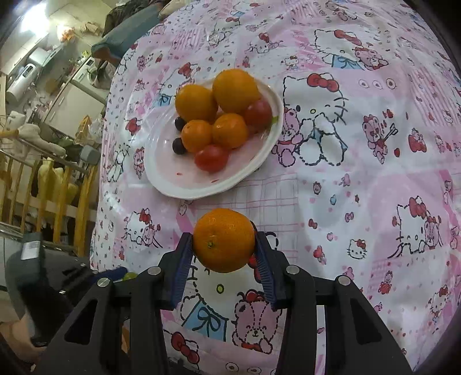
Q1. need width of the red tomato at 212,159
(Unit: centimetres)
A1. about 3.5 cm

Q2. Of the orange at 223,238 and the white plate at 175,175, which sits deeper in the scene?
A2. the white plate

